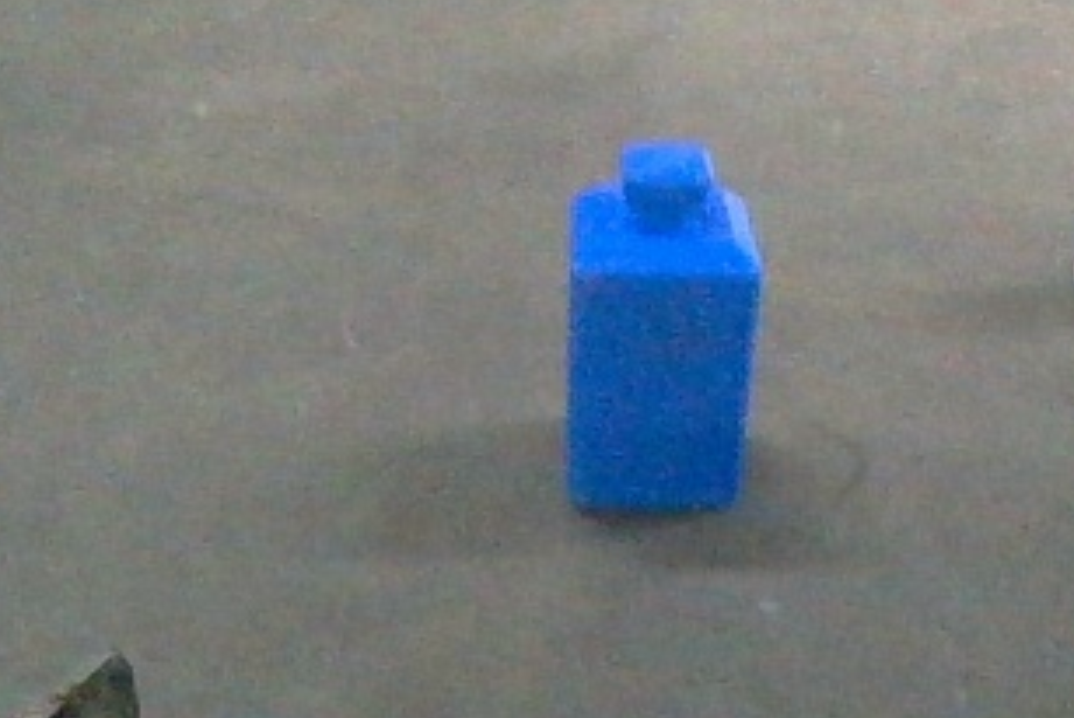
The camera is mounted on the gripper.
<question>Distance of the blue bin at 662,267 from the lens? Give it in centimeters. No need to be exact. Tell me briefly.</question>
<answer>Relative to the camera, the blue bin at 662,267 sits at a depth of 34 centimeters.</answer>
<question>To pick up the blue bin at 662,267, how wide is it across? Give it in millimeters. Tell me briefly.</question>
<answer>A gripper closing on the blue bin at 662,267 needs an opening of about 45 millimeters.</answer>
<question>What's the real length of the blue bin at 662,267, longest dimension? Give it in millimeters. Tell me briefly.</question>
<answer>From one end to the other, the blue bin at 662,267 is roughly 95 millimeters.</answer>
